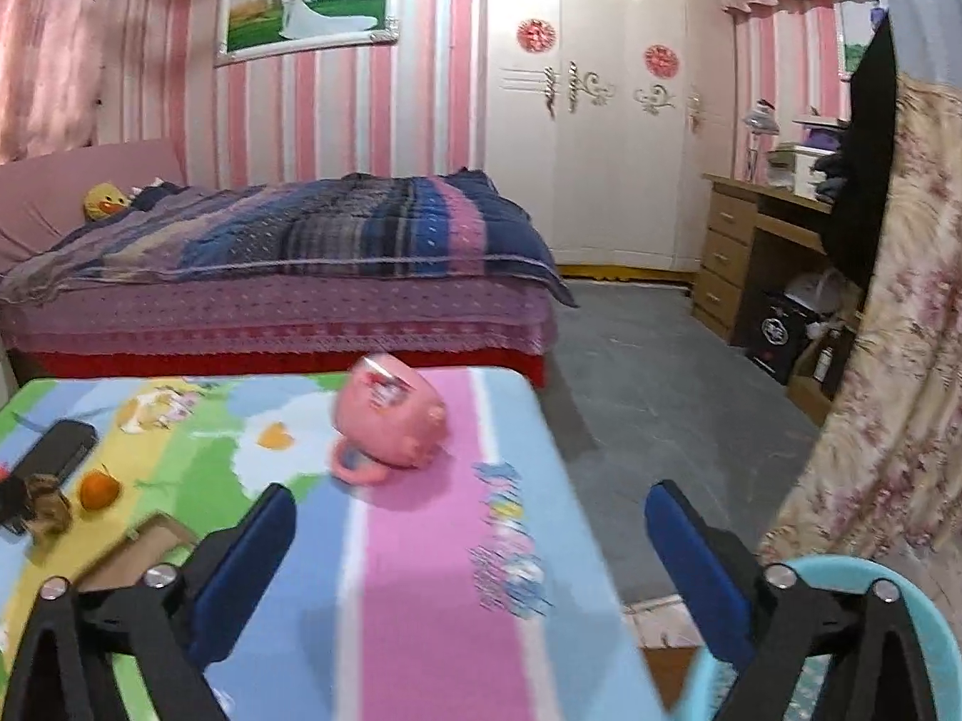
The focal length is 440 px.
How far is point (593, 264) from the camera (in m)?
2.483
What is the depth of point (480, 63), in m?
2.435
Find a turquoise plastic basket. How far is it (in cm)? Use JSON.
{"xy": [710, 679], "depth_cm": 15.7}
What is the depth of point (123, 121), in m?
1.878
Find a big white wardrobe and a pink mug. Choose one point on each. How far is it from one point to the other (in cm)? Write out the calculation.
Big white wardrobe: at (603, 137), depth ≈ 214.9 cm
Pink mug: at (389, 415), depth ≈ 31.3 cm
Difference in the image plane ≈ 149.9 cm
Depth difference = 214.9 - 31.3 = 183.6 cm
Straight-line distance = sqrt(difference in the image plane^2 + depth difference^2) = sqrt(149.9^2 + 183.6^2) = 237.0 cm
